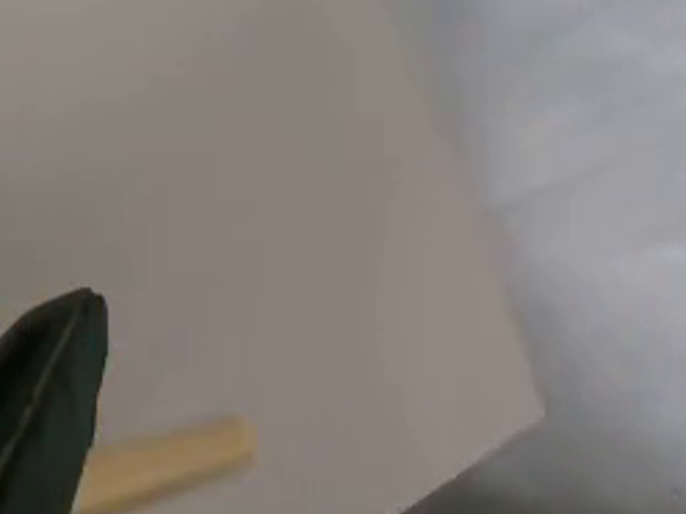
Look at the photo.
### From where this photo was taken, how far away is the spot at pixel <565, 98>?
About 28.1 inches

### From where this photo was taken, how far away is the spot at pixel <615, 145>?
About 27.4 inches

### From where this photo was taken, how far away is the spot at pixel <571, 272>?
About 27.6 inches

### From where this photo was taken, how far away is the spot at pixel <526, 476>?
About 28.0 inches

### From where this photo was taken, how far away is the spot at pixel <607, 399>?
About 26.9 inches

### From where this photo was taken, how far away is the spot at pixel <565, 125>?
About 28.1 inches

